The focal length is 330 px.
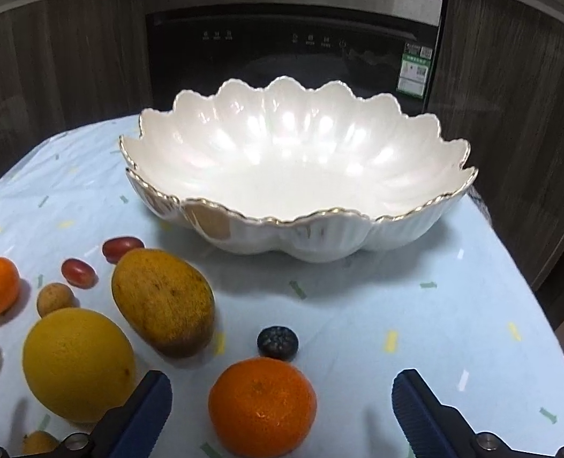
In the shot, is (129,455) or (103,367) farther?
(103,367)

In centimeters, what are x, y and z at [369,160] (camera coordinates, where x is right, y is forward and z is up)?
(8.9, 32.7, 7.2)

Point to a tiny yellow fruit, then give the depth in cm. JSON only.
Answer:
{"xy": [38, 441], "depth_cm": 9.7}

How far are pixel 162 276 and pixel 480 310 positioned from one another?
0.664 ft

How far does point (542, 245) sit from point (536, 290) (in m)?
0.111

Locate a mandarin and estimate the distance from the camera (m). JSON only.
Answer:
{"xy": [261, 406], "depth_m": 0.112}

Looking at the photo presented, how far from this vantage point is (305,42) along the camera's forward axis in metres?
0.497

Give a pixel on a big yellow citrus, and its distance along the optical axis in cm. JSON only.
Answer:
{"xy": [79, 364], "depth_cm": 10.6}

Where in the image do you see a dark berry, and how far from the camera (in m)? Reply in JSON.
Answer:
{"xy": [277, 341], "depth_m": 0.161}

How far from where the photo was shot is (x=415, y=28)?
1.318 ft

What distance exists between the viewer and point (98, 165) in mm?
334

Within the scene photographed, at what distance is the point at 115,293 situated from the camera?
16.3cm

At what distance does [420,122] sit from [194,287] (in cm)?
26.9

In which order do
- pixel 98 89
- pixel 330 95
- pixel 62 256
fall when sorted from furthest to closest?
pixel 98 89 > pixel 330 95 > pixel 62 256

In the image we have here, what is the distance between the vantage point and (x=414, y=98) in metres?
0.468

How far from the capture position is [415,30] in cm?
40.5

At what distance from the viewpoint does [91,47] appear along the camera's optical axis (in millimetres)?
540

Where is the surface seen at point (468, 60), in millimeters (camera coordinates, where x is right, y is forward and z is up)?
(272, 390, 265)

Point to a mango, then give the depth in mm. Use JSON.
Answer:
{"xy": [164, 302], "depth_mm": 156}

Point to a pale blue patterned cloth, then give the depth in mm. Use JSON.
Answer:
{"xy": [463, 343], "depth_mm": 171}

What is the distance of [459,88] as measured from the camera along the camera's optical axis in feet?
1.384

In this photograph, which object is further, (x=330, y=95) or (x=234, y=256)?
(x=330, y=95)

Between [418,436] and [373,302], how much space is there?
12.0cm
